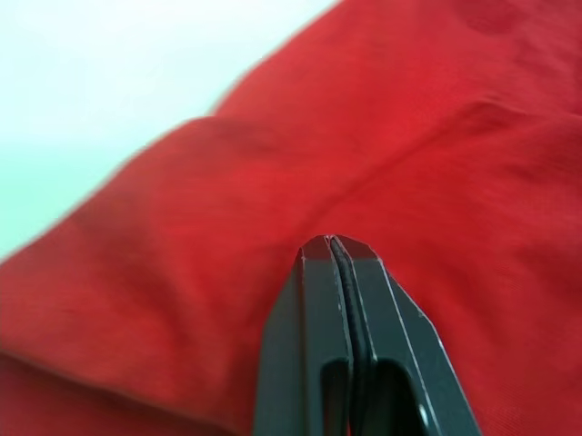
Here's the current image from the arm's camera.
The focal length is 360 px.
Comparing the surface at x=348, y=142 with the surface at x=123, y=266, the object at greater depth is the surface at x=348, y=142.
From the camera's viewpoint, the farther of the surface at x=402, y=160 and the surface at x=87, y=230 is the surface at x=402, y=160.
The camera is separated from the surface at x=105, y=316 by 3.1 inches.
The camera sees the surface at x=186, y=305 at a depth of 3.2 inches.
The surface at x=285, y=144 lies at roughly 4.3 inches from the camera.
